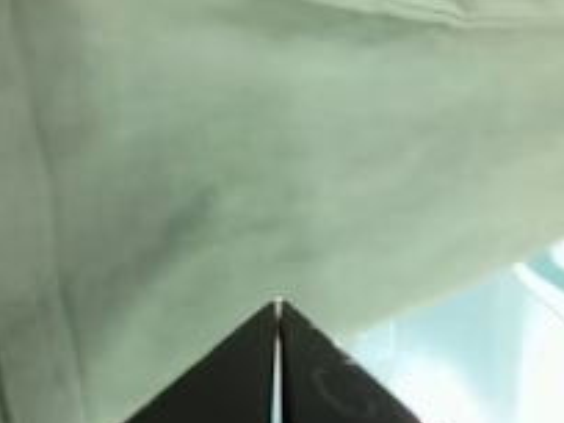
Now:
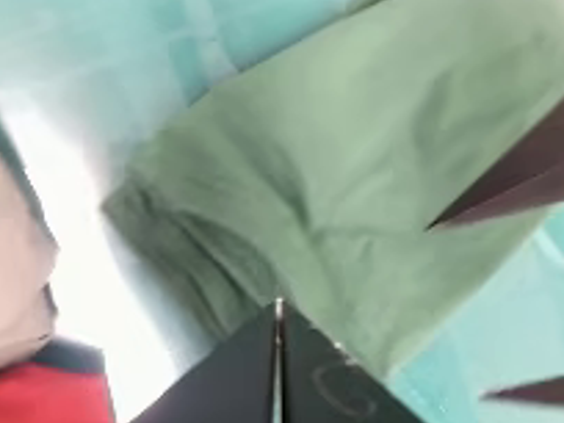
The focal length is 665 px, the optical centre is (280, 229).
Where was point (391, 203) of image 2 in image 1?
[376, 159]
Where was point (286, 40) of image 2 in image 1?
out of view
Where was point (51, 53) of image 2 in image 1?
out of view
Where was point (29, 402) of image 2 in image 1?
out of view
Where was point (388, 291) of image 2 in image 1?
[338, 295]
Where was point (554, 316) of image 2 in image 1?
[508, 345]
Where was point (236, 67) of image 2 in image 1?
out of view
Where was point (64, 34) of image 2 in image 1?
out of view
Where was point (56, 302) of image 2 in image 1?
out of view
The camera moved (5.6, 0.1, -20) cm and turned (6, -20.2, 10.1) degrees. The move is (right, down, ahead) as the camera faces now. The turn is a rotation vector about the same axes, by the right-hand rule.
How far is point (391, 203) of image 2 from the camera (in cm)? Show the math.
Match in image 1: (376, 159)
Lens distortion: small
Without the rotation = (376, 159) rotated by (-6, 20.2, -10.1) degrees = (627, 185)
Disparity in x = 627 − 391 = 236 px
Pixels from centre = 627 − 280 = 347 px
Depth = (focal length × move right − pixels from centre × move ahead) ÷ disparity = (665 × 5.6 − 347 × (-20)) ÷ 236 = (3724 − (-6940)) ÷ 236 = 10664 ÷ 236 = 45.2 cm
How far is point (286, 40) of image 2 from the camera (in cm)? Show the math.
Match in image 1: out of view, so can't triangulate
Estimated depth ≈ 44.5 cm
